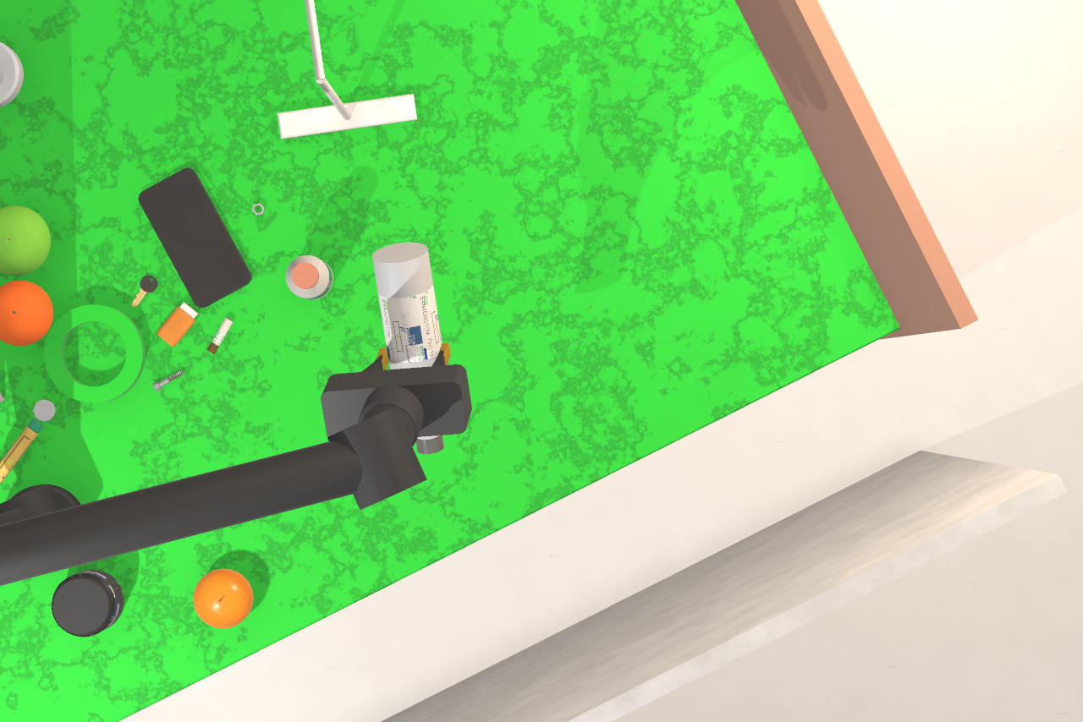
What distance is there between the phone near (195, 237) and the bottle near (409, 314)? Use m. No need to be exact.
about 0.4 metres
Please give distance of pixel (418, 251) from the bolt near (167, 380). Use m. No need to be exact.
about 0.4 metres
Of pixel (833, 699) and the phone near (195, 237), which sits deeper in the scene?
pixel (833, 699)
Where along the depth axis is the bolt near (167, 380), counting from the camera? Use m. No need to be exact.
about 3.4 metres
